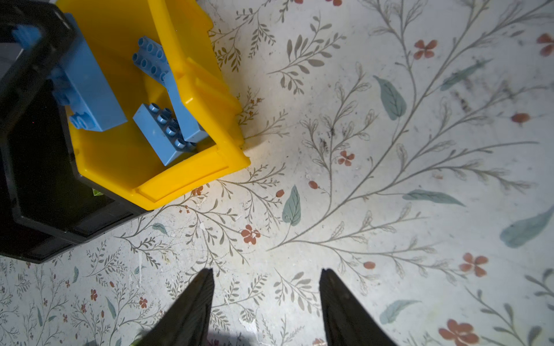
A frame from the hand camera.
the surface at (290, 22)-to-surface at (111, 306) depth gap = 9 cm.
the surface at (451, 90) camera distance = 13 cm.
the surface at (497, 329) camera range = 13 cm.
